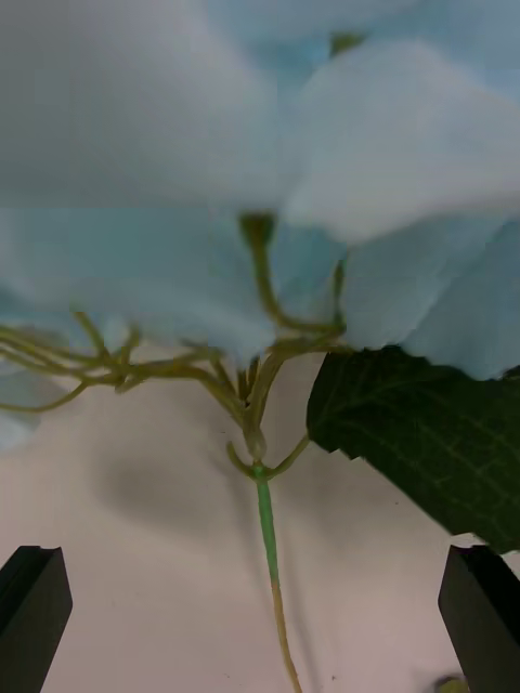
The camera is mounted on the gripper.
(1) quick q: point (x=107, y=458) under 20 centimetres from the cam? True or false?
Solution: true
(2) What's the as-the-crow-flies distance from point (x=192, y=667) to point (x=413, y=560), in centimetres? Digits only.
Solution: 9.0
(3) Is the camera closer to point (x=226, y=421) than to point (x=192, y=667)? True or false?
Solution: true
